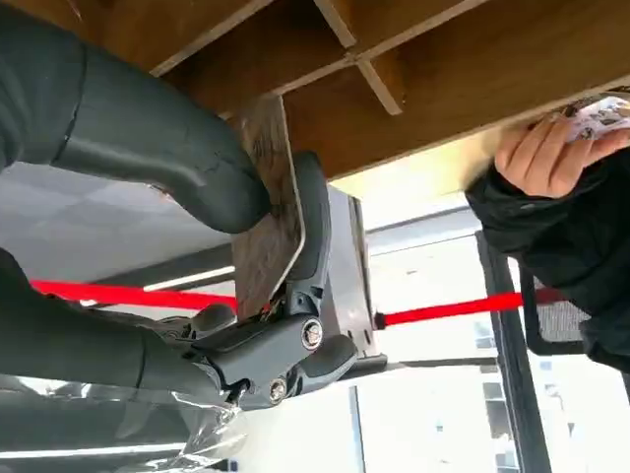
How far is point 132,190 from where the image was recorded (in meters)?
2.319

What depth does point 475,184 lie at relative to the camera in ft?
1.909

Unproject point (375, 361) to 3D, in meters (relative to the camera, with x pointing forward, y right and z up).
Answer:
(1.331, 0.184, -0.385)

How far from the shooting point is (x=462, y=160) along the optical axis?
0.515 m

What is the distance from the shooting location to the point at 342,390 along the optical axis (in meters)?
3.798

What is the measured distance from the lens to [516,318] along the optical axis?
3.217 metres

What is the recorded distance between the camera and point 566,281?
66.2cm

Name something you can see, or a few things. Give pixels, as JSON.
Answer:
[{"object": "thin brown patterned card", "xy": [269, 212]}]

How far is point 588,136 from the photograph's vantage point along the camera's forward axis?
43.3 centimetres

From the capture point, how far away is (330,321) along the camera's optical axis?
1.276 metres
